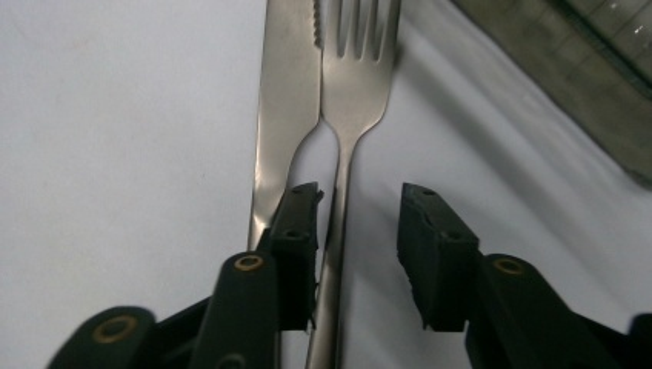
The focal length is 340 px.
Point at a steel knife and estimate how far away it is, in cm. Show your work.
Position in the image: (285, 93)
Opposite edges: (257, 122), (314, 126)
Apparent span = √((314 − 257)² + (126 − 122)²) = 57 px
Real span ≈ 2.0 cm
Depth = focal length × real span / apparent span = 340 × 2.0 / 57 = 11.9 cm
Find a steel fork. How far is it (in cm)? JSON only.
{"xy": [362, 69], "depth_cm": 11.0}
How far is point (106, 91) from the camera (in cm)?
11.8
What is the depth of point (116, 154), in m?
0.12
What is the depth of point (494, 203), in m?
0.11
